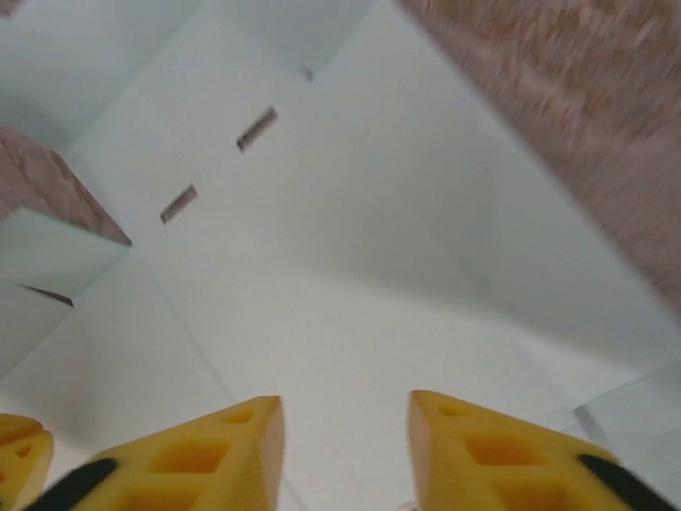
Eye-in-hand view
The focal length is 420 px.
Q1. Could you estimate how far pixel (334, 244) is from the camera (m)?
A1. It's roughly 0.154 m from the lens.

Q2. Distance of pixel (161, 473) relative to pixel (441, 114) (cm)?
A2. About 13.1 cm.

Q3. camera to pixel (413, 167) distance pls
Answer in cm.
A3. Close to 14.7 cm.

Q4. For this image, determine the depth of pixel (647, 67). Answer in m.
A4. Around 0.128 m.

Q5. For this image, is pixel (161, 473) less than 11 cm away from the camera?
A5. Yes

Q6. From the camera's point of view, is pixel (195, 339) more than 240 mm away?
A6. No

